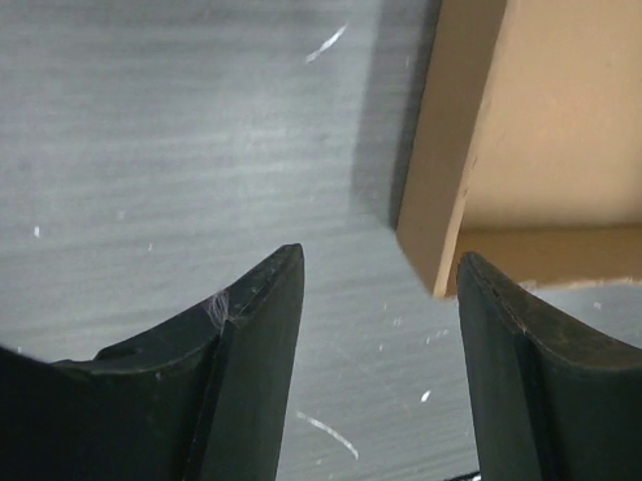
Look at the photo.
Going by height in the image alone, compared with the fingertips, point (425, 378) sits lower.
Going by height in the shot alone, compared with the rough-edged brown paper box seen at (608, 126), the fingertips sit lower.
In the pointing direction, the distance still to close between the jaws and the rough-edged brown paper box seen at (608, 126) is 15 centimeters.
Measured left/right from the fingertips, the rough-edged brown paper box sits 14 centimeters to the right.
